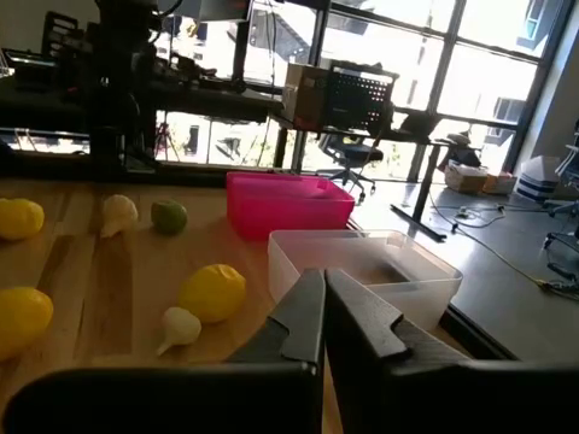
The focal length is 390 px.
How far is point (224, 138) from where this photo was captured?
11.930 ft

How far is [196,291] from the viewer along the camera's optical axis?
35.8cm

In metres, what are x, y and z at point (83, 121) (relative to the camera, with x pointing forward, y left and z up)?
(0.650, 0.342, 0.159)

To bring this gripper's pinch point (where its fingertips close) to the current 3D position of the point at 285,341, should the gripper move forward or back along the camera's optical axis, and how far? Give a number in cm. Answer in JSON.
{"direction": "back", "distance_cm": 4.4}

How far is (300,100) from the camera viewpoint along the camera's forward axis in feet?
8.078

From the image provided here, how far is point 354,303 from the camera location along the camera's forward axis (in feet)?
0.268

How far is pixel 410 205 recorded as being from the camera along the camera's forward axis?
3892 millimetres

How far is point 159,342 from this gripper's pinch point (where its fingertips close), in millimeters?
276

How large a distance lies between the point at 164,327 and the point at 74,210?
0.324 m

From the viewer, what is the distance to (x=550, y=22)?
4.413m

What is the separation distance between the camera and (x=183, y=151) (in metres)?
3.701

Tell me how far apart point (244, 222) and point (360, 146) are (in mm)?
3303

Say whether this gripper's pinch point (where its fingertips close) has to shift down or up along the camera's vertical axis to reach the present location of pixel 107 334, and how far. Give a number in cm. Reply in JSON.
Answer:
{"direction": "down", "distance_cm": 8.3}

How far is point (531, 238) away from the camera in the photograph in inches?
140.15

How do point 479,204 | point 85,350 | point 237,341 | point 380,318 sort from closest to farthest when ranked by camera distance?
point 380,318, point 85,350, point 237,341, point 479,204

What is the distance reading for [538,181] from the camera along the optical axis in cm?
469.1

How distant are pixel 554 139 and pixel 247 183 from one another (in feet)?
17.378

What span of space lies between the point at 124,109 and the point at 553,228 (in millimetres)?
4415

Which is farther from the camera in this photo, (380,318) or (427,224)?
(427,224)

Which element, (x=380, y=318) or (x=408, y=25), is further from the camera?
(x=408, y=25)

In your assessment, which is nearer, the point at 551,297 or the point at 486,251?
the point at 551,297

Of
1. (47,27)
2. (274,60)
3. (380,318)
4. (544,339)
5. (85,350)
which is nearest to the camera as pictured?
(380,318)

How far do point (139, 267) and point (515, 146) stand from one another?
18.058 feet

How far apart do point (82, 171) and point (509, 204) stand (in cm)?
487.7

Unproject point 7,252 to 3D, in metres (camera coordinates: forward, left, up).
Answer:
(0.431, 0.311, -0.039)

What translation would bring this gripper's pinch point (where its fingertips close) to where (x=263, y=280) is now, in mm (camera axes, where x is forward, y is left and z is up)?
(358, 42, -56)

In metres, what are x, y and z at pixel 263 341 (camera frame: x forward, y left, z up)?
(0.065, 0.004, -0.021)
